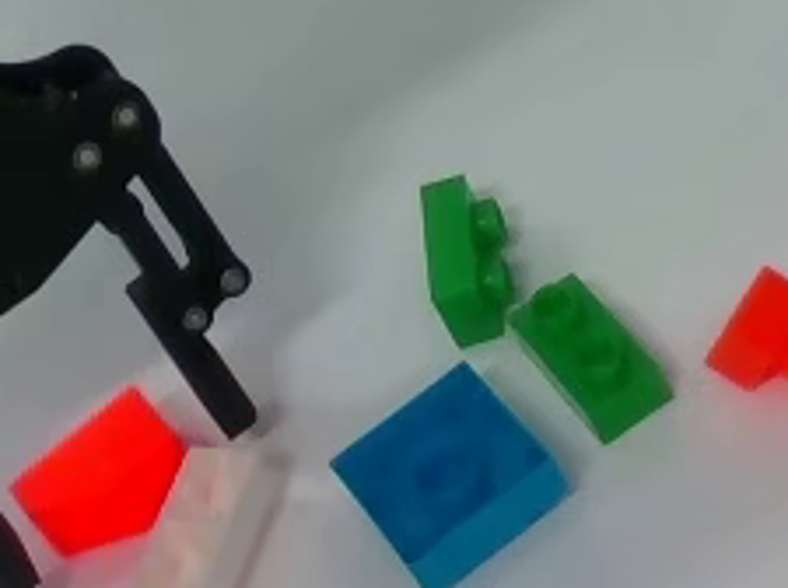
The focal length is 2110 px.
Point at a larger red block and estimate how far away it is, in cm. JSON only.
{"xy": [99, 470], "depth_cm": 40.9}
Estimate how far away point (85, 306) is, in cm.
46.7
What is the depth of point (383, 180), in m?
0.454
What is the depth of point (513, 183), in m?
0.437
